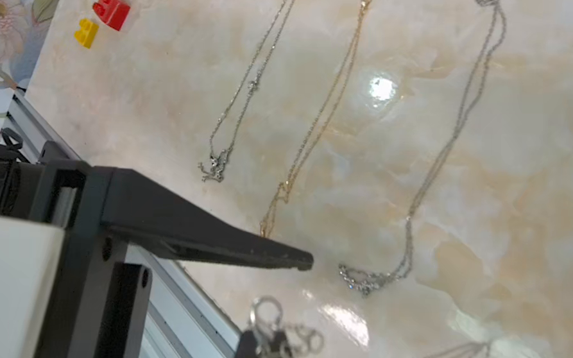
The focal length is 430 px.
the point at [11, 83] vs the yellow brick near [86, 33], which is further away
the point at [11, 83]
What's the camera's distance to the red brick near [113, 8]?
48.6 cm
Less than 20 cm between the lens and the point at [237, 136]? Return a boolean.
false
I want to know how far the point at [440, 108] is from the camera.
24.8 cm
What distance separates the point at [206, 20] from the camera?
39.5 cm
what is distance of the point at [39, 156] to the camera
60.2 cm
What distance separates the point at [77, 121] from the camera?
53.8 cm
